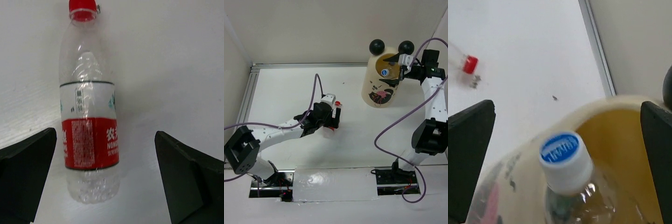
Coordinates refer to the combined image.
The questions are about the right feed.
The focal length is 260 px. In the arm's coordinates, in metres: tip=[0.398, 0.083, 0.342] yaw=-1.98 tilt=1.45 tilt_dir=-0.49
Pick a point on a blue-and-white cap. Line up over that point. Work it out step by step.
Blue-and-white cap: at (566, 161)
Spot straight below the gripper: (454, 182)
Offset right in the image ≈ 0.009 m
Offset up in the image ≈ -0.028 m (as if seen from straight overhead; perspective puts the point's pixel above the landing spot)
Image right, in the arm's axes = (cos(yaw), sin(yaw)) = (cos(-1.98), sin(-1.98)) = (-0.398, -0.917)
Image up, in the arm's axes = (-sin(yaw), cos(yaw)) = (0.917, -0.398)
Move = offset right × image right + offset up × image up = 0.009 × (-0.398, -0.917) + (-0.028) × (0.917, -0.398) = (-0.029, 0.003) m
Goal = tip + move = (0.398, 0.083) + (-0.029, 0.003) = (0.369, 0.086) m
Distance to move = √((-0.029)² + 0.003²) = 0.029 m
Lined up before the move (within 0.02 m)? 0.029 ≥ 0.02, so no
